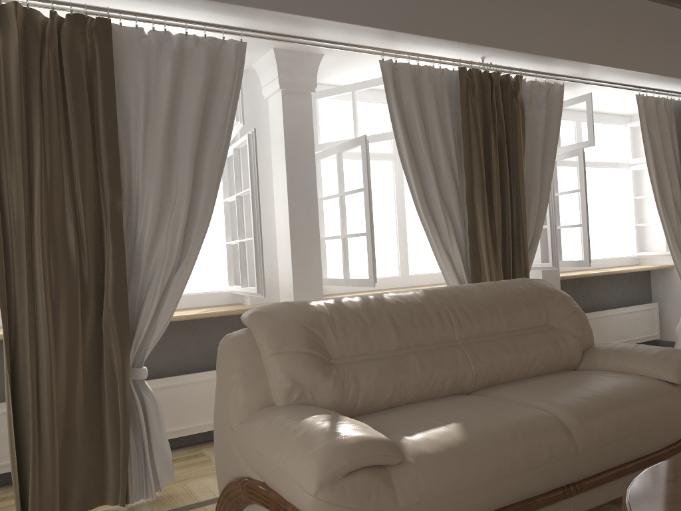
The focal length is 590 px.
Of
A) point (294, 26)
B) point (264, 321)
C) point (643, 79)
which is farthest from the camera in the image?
point (643, 79)

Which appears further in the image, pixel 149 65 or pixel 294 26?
pixel 294 26

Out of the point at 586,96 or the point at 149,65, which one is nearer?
the point at 149,65

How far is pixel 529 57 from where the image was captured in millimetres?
3863

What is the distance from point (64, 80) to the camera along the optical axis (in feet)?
8.40

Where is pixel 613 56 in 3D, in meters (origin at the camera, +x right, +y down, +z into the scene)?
(1.95, -1.42, 4.21)

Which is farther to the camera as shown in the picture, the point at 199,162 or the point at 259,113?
the point at 259,113

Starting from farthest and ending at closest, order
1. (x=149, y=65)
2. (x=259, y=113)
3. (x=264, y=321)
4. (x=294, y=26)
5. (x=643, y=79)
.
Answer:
(x=643, y=79)
(x=259, y=113)
(x=294, y=26)
(x=149, y=65)
(x=264, y=321)

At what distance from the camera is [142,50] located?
2757 mm

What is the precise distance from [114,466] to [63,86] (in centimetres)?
168

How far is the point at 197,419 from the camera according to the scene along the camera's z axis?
3455 mm

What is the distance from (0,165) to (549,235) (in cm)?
353

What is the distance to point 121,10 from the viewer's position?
264cm

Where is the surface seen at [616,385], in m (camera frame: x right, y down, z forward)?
(1.14, 0.54, 2.45)

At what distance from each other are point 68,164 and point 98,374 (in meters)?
0.94

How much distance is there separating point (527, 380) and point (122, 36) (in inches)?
95.9

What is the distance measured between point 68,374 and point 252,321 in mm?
845

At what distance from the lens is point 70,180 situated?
8.35 feet

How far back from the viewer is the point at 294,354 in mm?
2230

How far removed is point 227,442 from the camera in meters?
2.27

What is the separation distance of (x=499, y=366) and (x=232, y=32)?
2.07 meters

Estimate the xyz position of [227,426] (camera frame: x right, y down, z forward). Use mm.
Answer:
(-424, 644, 2218)

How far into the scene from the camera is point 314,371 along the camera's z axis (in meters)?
2.21
